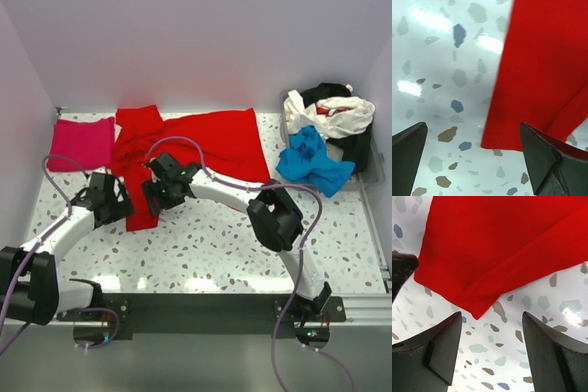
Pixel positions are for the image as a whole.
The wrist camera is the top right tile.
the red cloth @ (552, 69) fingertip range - 10.9 cm
